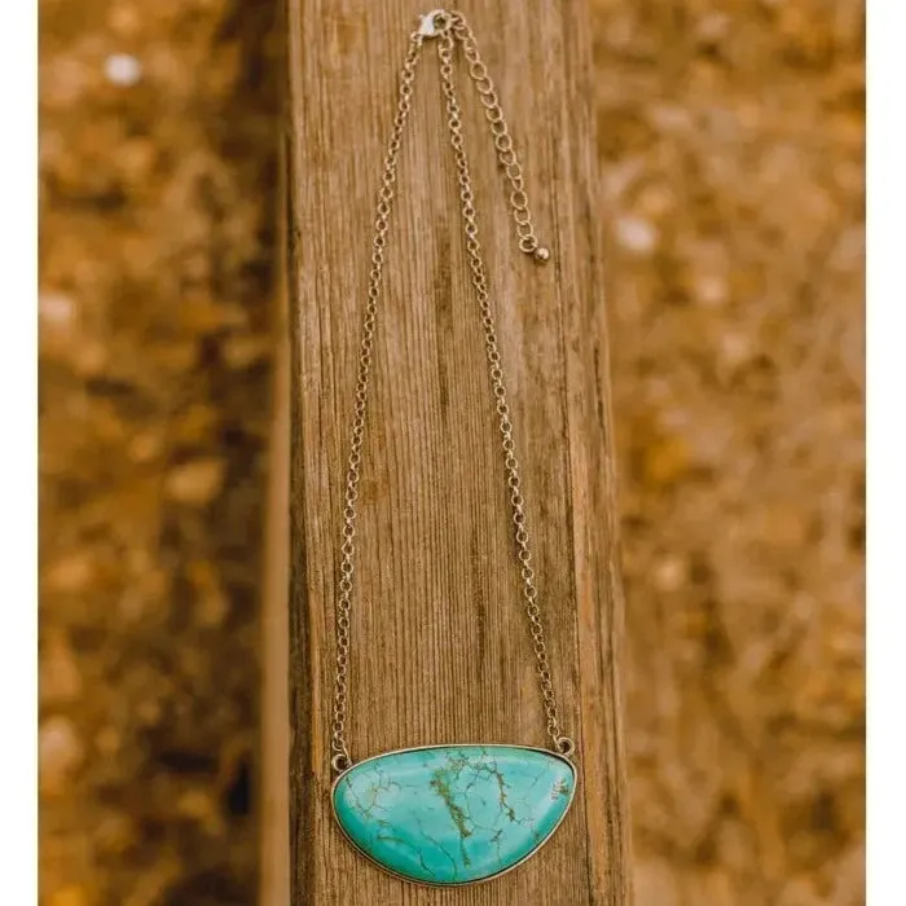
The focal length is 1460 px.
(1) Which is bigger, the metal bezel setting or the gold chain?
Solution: The gold chain
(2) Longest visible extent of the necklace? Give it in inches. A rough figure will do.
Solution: 9 inches
